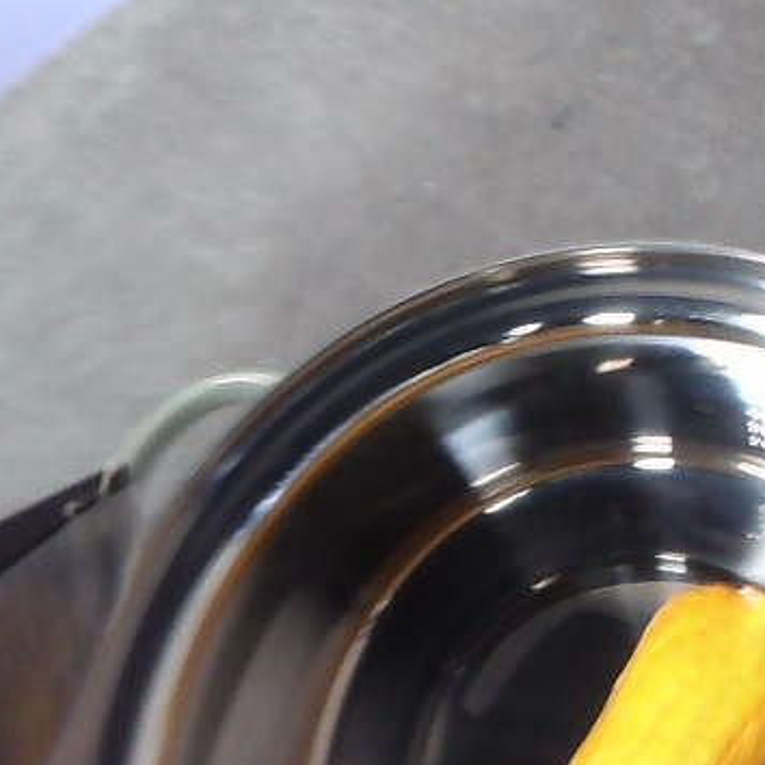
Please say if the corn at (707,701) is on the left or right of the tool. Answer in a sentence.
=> Aligning the TCP with the corn at (707,701) requires a shift to the right.
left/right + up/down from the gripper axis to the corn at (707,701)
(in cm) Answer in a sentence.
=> To center the corn at (707,701) on the tool axis, the gripper moves 5.4 cm to the right and 9.9 cm down.
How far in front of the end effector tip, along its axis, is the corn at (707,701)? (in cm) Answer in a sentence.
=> The along-axis distance from the fingertips to the corn at (707,701) works out to 6.7 cm.
